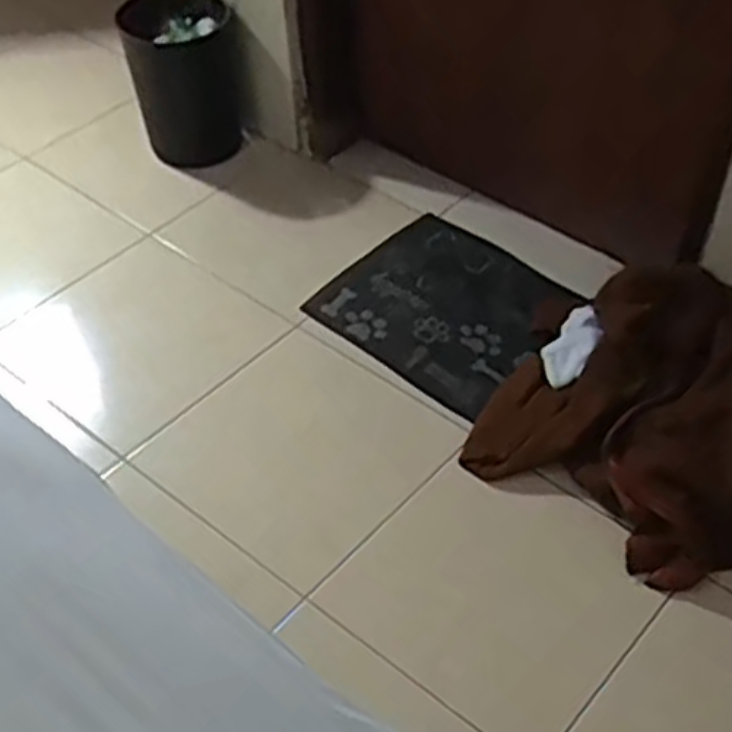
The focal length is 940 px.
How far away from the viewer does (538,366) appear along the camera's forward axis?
1.445 m

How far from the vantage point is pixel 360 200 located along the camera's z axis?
1896 mm

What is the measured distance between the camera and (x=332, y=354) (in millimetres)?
1577

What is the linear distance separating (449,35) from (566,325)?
2.031 ft

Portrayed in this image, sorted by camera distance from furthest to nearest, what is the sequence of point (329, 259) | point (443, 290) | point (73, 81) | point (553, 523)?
1. point (73, 81)
2. point (329, 259)
3. point (443, 290)
4. point (553, 523)

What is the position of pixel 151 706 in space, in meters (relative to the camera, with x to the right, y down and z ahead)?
(-0.145, 0.230, 0.622)

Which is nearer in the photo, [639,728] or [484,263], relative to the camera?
[639,728]

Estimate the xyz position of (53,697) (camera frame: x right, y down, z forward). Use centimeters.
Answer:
(-21.2, 22.5, 62.8)

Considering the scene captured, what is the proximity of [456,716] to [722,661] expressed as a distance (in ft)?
1.210

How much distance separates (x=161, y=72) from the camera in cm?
184.7

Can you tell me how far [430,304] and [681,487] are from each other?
21.94 inches

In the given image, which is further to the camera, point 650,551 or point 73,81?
point 73,81

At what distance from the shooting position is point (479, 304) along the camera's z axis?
1608 mm

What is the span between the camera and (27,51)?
7.732 feet

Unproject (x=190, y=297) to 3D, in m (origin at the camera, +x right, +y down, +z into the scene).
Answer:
(-0.332, -0.126, 1.849)

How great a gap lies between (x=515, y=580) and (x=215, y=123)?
110.2 cm

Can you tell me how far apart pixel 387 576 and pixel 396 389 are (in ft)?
1.158

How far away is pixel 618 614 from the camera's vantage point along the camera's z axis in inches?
49.47

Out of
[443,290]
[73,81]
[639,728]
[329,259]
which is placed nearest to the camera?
[639,728]

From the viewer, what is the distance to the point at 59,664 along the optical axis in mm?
646

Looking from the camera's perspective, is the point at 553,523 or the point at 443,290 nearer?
the point at 553,523

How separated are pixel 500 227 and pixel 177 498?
81.6cm

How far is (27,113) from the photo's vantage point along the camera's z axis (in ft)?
7.726
